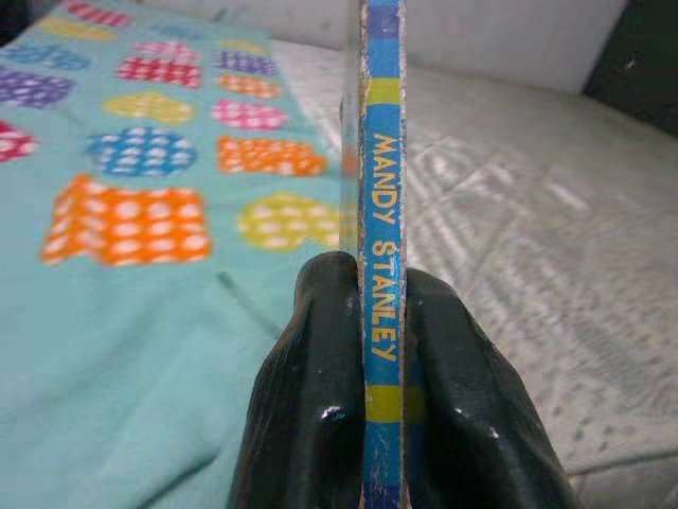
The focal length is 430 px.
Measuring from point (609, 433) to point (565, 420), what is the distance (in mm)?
32

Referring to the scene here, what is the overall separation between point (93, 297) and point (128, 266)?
4.1cm

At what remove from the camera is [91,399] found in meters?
0.24

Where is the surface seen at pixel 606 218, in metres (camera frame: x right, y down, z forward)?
(0.396, -0.051, 0.646)

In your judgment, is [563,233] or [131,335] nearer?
[131,335]

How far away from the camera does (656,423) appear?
32.1cm

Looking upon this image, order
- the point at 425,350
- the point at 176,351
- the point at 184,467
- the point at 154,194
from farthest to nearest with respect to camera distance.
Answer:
1. the point at 154,194
2. the point at 176,351
3. the point at 184,467
4. the point at 425,350

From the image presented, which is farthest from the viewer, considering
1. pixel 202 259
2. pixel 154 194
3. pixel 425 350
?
pixel 154 194

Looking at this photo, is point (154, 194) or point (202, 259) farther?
point (154, 194)

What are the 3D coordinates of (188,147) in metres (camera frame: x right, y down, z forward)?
(-0.196, -0.132, 0.542)

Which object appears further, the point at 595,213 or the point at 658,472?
the point at 595,213

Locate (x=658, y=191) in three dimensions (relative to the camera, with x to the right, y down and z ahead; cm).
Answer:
(61.4, -11.9, 83.7)

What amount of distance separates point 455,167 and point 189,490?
600 millimetres

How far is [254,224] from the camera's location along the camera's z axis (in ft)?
1.40

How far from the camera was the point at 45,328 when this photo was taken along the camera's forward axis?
0.27m

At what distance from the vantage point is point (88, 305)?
0.962 feet

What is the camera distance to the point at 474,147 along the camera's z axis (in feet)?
2.62

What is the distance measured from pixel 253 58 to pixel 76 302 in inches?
32.73

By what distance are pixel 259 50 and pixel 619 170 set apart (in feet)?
2.83

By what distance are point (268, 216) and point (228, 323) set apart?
0.17 metres

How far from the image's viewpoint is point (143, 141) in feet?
1.75

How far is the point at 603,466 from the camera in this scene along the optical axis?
0.28 m

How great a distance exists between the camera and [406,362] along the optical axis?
0.222ft
